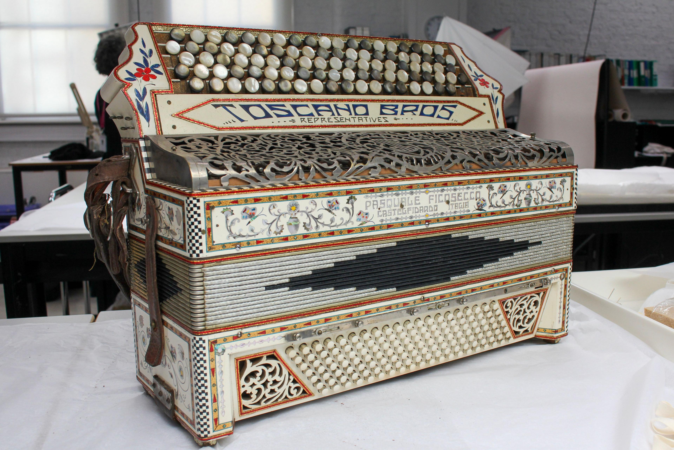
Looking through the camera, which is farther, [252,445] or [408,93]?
[408,93]

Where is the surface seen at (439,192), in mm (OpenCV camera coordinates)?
(278, -89, 1415)

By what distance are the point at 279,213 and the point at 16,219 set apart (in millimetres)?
5413

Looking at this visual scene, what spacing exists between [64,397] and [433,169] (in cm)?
116

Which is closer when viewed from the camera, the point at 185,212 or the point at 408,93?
the point at 185,212

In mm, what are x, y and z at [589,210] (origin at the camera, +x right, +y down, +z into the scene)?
(1358, -76, 2805)

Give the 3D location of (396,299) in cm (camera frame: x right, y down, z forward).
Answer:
(16, 20, 140)

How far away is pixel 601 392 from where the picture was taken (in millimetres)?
1430

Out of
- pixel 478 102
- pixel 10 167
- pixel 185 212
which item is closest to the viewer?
pixel 185 212

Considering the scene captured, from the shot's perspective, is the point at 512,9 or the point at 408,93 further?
the point at 512,9

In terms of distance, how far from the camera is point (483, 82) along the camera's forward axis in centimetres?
181

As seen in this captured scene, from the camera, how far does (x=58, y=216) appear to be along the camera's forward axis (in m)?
2.57

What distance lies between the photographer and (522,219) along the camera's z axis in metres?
1.60

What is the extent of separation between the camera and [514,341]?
1.70 meters

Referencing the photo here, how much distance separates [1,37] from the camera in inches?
275

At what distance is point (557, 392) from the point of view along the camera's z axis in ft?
4.71

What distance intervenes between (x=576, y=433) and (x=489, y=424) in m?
0.20

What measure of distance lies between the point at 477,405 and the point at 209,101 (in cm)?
107

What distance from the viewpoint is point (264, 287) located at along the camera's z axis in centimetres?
118

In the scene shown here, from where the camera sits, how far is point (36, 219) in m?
2.48

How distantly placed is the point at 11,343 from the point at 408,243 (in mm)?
1353

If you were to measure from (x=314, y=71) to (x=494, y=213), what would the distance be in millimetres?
680

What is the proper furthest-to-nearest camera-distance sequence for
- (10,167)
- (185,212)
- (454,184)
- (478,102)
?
(10,167)
(478,102)
(454,184)
(185,212)
